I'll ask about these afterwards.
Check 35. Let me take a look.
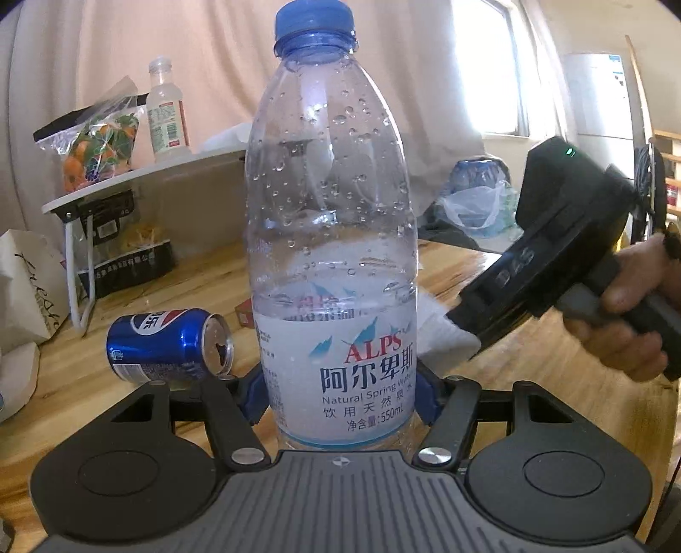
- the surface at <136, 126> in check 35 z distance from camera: 38.3 centimeters
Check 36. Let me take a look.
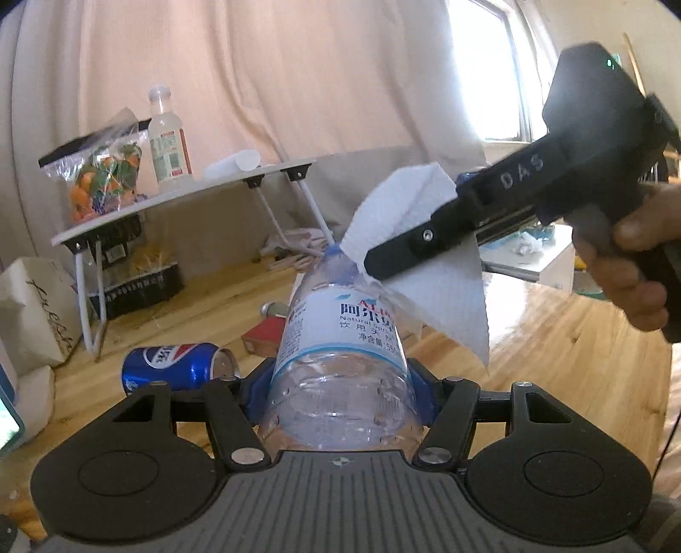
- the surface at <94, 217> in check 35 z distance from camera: 47.9 centimeters
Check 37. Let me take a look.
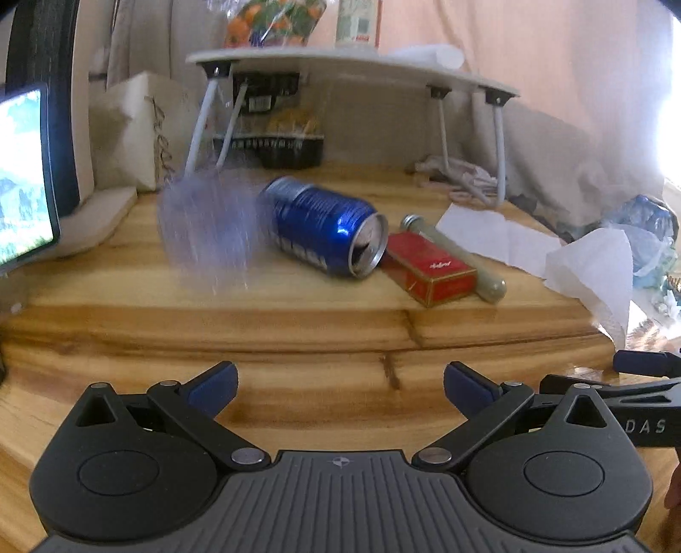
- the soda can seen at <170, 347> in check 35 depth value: 21.1 centimeters
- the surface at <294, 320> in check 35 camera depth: 9.0 centimeters
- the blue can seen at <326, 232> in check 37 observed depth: 22.6 centimeters
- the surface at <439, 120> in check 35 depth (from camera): 92.2 centimeters
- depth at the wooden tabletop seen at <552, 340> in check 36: 26.1 centimeters
